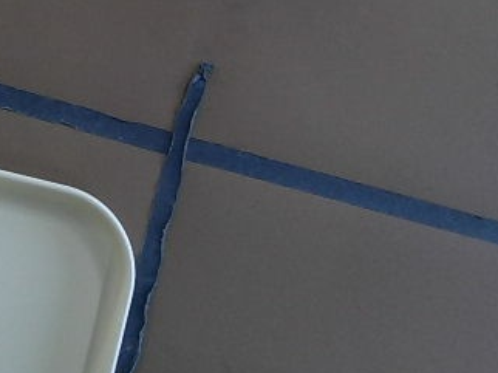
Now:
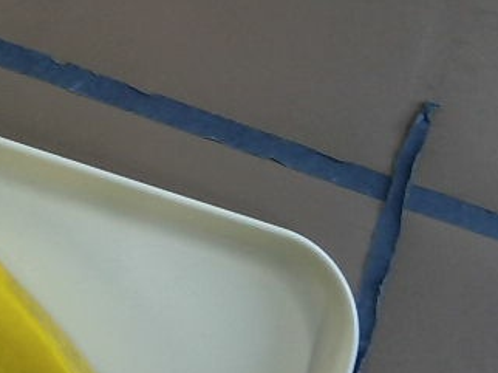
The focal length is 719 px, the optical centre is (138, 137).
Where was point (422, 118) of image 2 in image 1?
[199, 78]
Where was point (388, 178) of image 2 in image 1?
[170, 134]
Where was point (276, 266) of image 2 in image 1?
[65, 219]
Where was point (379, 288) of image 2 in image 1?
[163, 231]
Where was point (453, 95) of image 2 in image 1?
[228, 55]
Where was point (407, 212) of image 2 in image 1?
[187, 163]
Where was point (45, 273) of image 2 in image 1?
out of view
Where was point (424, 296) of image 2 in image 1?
[203, 235]
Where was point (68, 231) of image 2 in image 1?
out of view
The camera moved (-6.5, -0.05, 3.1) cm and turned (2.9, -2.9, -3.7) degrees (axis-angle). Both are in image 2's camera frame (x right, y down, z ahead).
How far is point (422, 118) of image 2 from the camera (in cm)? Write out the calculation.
Same point in image 1: (199, 78)
Lens distortion: small
Without the rotation = (199, 78) rotated by (-2.9, 2.9, 3.7) degrees = (238, 120)
Parallax in x = 238 − 422 = -184 px
Pixels from centre = 238 − 138 = 100 px
Depth = (focal length × move right − pixels from centre × move ahead) ÷ parallax = (719 × (-6.5) − 100 × 3.1) ÷ (-184) = (-4673.5 − 310) ÷ (-184) = -4983.5 ÷ (-184) = 27.1 cm
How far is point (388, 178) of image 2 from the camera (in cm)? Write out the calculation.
Same point in image 1: (170, 134)
Lens distortion: small
Without the rotation = (170, 134) rotated by (-2.9, 2.9, 3.7) degrees = (206, 174)
Parallax in x = 206 − 388 = -182 px
Pixels from centre = 206 − 138 = 68 px
Depth = (focal length × move right − pixels from centre × move ahead) ÷ parallax = (719 × (-6.5) − 68 × 3.1) ÷ (-182) = (-4673.5 − 210.8) ÷ (-182) = -4884.3 ÷ (-182) = 26.8 cm
